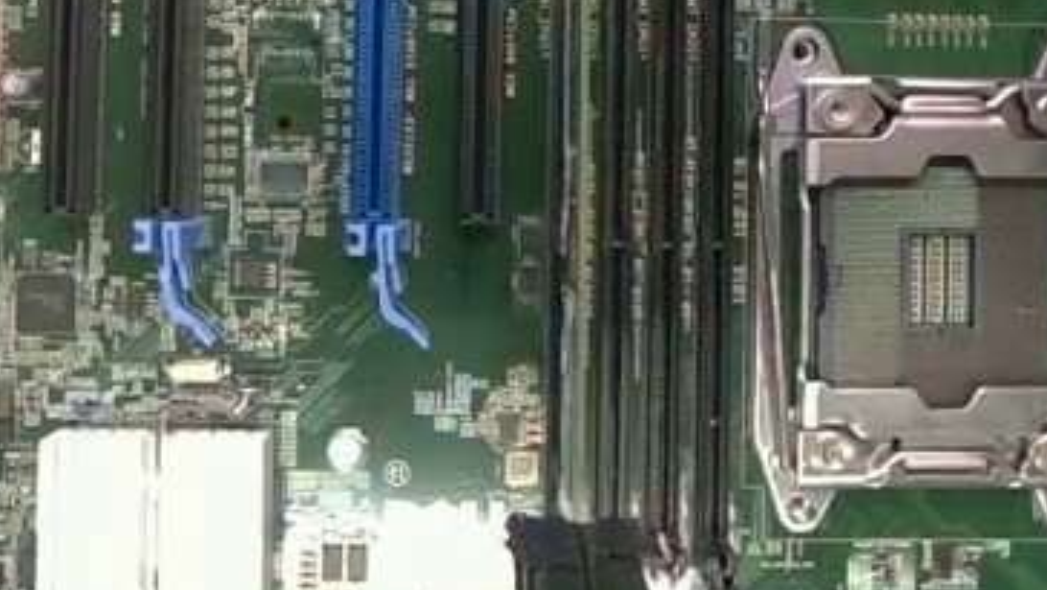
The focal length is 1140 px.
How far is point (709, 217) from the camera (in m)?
0.238
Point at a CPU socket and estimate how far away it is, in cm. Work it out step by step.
Position in the image: (939, 280)
Edge pixels: (946, 80), (950, 486)
Apparent size = sqrt((950 - 946)**2 + (486 - 80)**2) = 406 px
Physical size ~ 8.5 cm
Depth = focal length * physical size / apparent size = 1140 * 8.5 / 406 = 23.9 cm
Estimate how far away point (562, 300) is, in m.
0.237
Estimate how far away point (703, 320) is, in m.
0.237
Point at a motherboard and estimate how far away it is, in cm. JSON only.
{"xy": [579, 50], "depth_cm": 23.6}
